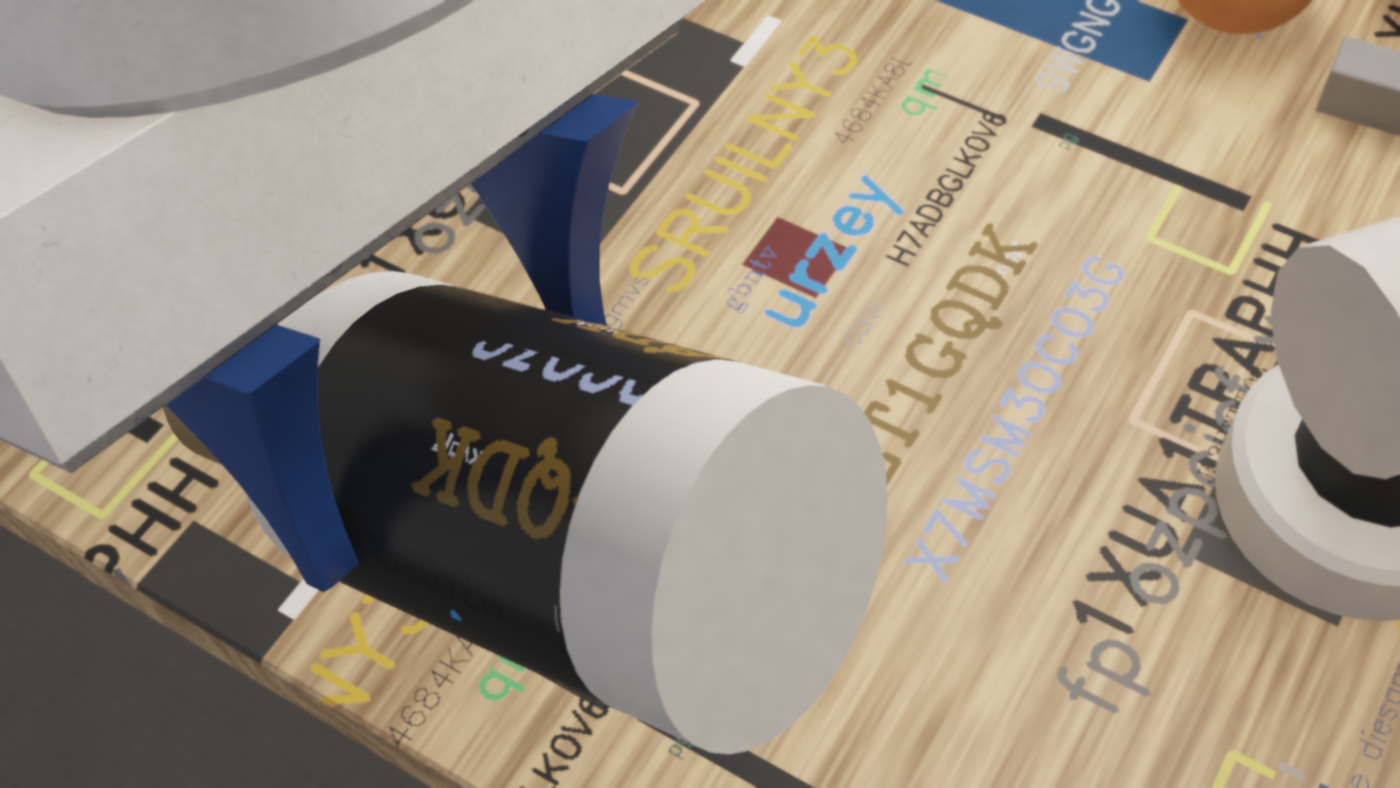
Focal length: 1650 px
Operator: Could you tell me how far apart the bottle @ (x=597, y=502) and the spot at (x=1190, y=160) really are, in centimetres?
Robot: 60.3 centimetres
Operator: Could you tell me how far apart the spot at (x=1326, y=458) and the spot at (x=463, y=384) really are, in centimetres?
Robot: 45.1 centimetres
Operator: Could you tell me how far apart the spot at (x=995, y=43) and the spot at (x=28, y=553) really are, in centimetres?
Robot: 124.8 centimetres
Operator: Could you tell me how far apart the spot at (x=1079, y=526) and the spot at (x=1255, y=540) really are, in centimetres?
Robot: 6.5 centimetres
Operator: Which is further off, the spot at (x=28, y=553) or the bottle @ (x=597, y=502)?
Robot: the spot at (x=28, y=553)
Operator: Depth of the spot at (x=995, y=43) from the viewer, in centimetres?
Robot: 78.7 centimetres
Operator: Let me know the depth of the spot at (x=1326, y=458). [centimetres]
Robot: 58.9 centimetres
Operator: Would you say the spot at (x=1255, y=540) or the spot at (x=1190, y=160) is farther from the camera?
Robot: the spot at (x=1190, y=160)
